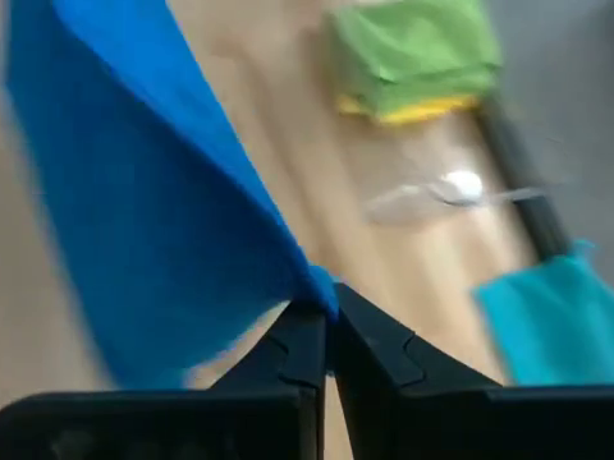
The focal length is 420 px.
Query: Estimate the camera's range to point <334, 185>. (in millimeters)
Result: 400 millimeters
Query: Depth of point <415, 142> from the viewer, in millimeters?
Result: 445 millimeters
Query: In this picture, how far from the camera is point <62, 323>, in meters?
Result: 0.294 meters
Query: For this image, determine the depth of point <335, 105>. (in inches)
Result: 16.5 inches
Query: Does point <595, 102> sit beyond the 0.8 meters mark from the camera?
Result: yes
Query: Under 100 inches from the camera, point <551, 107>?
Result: yes
